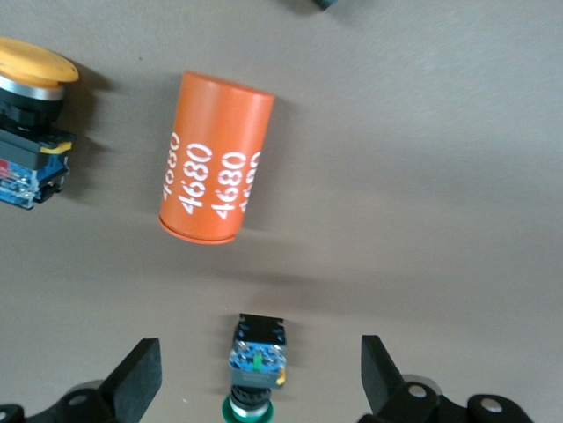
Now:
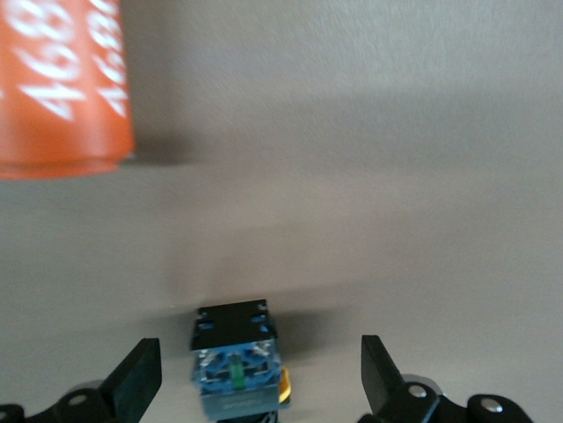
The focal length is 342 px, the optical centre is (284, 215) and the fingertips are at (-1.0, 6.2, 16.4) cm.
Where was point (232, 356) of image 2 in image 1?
[258, 350]
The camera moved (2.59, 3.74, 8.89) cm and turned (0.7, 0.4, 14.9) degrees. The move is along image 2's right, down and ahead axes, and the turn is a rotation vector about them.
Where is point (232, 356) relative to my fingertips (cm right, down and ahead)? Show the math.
Match in image 1: (258, 350)
Lens distortion: small
With the camera's turn undone = (258, 350) rotated by (-0.7, -0.4, -14.9) degrees = (292, 357)
Parallax in x = 292 - 232 = 60 px
Pixels from centre = 292 - 284 = 8 px
Depth = (focal length * move right - pixels from centre * move ahead) / parallax = (342 * 2.59 - 8 * 8.89) / 60 = (885.78 - 71.12) / 60 = 814.66 / 60 = 13.6 cm
Right of the camera = (x - centre x) * depth / focal length = (232 - 284) * 13.6 / 342 = -2.1 cm
Down from the camera = (y - centre y) * depth / focal length = (356 - 215) * 13.6 / 342 = 5.6 cm
Offset = (right, down, depth) - fingertips = (-2.1, 5.6, 13.6) - (-1.0, 6.2, 16.4) = (-1.1, -0.6, -2.8) cm
Between the fingers? maybe
